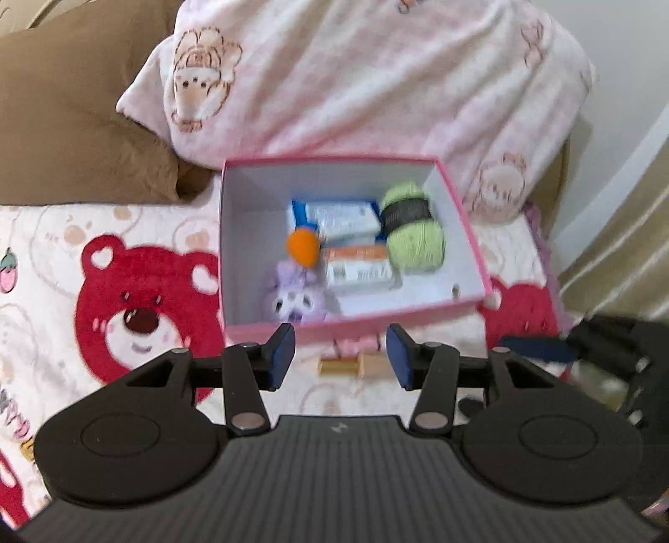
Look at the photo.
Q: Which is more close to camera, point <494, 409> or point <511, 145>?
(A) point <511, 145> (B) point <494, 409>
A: (B) point <494, 409>
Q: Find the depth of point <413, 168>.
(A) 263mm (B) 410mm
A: (B) 410mm
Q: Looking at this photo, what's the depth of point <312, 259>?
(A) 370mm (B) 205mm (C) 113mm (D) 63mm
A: (A) 370mm
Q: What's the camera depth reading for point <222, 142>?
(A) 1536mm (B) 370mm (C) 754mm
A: (B) 370mm
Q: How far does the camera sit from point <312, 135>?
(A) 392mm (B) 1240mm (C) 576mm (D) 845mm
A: (A) 392mm
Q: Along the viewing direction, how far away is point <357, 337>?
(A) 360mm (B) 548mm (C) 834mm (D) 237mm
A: (A) 360mm
